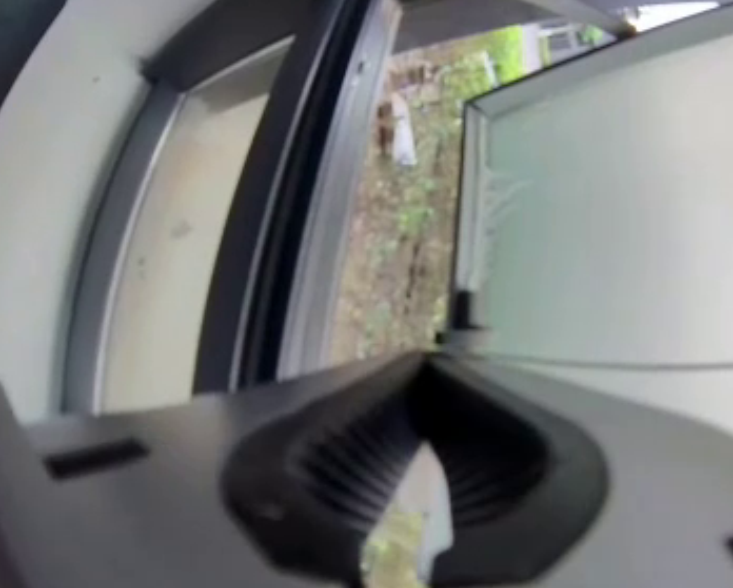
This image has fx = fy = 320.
Query: quick check: the surface at (346, 34) or the surface at (413, 300) closer to cam?
Result: the surface at (346, 34)
Query: Tell me how far it is between the surface at (361, 159) and the surface at (413, 300). A rough figure will do.
Result: 135 cm
Query: Please compare the surface at (670, 205) and the surface at (500, 91) and say which is nearer to the camera.
Result: the surface at (670, 205)
